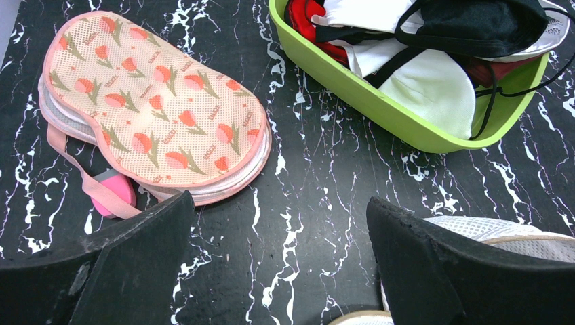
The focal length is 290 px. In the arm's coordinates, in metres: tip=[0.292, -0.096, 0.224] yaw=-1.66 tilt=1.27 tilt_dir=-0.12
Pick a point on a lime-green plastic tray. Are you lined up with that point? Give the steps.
Lime-green plastic tray: at (346, 84)
Where the gripper would land, going straight down: (264, 250)
Offset right in the picture ≈ 0.098 m
Offset up in the picture ≈ 0.199 m
Picture right, in the arm's axes = (cos(yaw), sin(yaw)) = (cos(-1.66), sin(-1.66)) = (-0.089, -0.996)
Picture up, in the arm's axes = (-sin(yaw), cos(yaw)) = (0.996, -0.089)
Move = offset right * picture right + offset up * picture up = 0.098 * (-0.089, -0.996) + 0.199 * (0.996, -0.089) = (0.189, -0.115) m
Goal = tip + move = (0.292, -0.096) + (0.189, -0.115) = (0.481, -0.211) m
Length of the move = sqrt(0.189^2 + (-0.115)^2) = 0.221 m
Lined up (within 0.02 m)? 0.221 >= 0.02, so no
